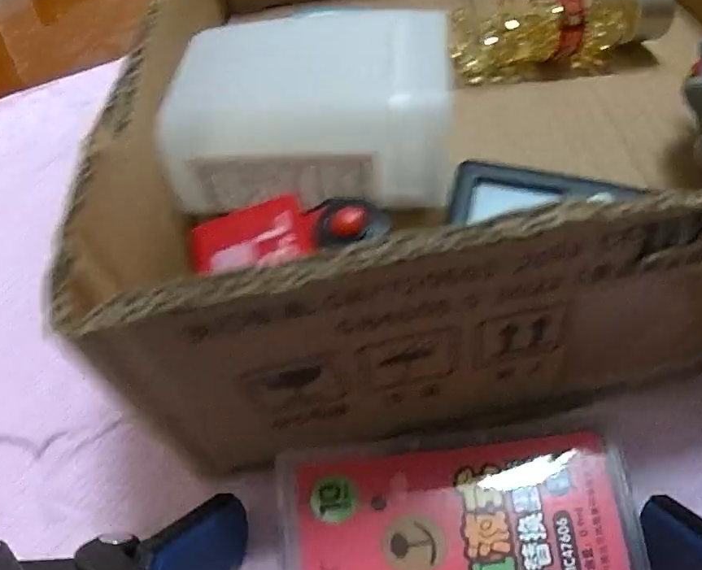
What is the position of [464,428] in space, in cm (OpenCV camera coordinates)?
(2.8, 3.6, 14.9)

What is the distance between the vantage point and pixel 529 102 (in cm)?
21.7

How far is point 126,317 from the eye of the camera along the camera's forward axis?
9.8cm

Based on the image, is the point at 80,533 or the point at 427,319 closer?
the point at 427,319

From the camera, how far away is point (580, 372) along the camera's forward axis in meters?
0.140

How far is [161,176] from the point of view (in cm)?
16.7

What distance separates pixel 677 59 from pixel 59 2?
440mm

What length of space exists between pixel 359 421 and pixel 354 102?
0.082 meters

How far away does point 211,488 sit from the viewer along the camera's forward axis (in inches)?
6.15

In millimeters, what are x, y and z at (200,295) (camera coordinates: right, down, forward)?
(-25, 1, 98)

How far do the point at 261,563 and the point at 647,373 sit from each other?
114mm

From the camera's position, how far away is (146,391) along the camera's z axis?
11.6cm

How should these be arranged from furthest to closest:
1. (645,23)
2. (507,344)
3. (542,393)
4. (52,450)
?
(645,23) > (52,450) > (542,393) > (507,344)

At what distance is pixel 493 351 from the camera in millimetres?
125

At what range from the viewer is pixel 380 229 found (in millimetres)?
150

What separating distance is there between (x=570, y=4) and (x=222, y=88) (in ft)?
0.438

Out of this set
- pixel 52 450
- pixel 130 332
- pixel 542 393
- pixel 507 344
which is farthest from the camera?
pixel 52 450

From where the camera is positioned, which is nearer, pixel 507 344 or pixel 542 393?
pixel 507 344

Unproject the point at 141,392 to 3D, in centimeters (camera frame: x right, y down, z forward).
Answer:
(-4.2, 2.0, 11.5)

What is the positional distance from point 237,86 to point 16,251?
0.424ft

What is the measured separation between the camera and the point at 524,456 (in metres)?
0.141

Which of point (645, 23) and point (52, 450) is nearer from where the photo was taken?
point (52, 450)

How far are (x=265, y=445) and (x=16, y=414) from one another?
99 millimetres
